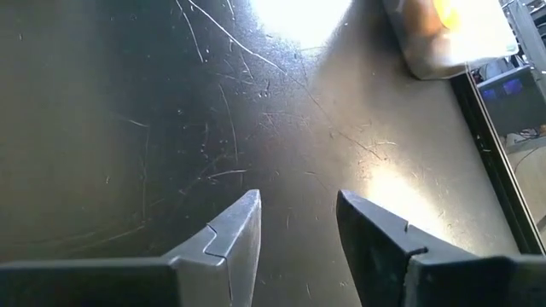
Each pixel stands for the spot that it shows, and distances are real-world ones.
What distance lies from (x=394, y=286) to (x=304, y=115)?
0.616 ft

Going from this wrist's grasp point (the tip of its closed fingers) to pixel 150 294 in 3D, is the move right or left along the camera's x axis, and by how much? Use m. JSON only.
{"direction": "left", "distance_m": 0.027}

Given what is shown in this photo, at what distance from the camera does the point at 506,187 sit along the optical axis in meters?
0.40

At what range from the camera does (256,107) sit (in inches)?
8.53

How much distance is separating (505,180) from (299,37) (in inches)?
14.45

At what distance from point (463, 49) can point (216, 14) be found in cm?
27.5

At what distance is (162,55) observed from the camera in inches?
7.42

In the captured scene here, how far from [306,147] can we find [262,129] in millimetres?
42

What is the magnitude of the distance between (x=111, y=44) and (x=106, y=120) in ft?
0.17

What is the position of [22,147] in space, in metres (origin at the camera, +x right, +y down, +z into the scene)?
(-0.127, -0.004, 0.137)

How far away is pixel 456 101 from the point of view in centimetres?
41.2

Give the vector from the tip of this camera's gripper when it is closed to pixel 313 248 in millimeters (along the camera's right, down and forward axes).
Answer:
(16, 52, 101)

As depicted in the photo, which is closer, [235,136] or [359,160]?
[235,136]

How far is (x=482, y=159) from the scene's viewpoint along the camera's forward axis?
0.40m

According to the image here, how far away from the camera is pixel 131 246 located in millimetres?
150

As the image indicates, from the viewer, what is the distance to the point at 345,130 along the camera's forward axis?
26.4 cm

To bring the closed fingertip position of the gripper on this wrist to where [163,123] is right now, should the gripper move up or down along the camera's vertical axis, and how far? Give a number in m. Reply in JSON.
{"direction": "up", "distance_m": 0.039}

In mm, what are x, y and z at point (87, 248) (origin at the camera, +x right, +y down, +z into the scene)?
(-97, 47, 139)

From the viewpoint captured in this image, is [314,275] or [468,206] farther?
[468,206]

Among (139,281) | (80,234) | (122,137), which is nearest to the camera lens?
(139,281)

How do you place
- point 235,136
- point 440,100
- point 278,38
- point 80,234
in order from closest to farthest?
point 80,234
point 235,136
point 278,38
point 440,100

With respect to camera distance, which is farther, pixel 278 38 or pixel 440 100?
pixel 440 100

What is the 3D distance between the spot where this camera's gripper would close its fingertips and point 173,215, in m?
0.09

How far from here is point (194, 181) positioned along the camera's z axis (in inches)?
6.95

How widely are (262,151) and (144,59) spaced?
0.330 ft

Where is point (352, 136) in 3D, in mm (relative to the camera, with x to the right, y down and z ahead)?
(71, -17, 267)

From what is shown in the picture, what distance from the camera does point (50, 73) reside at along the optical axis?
15.1 cm
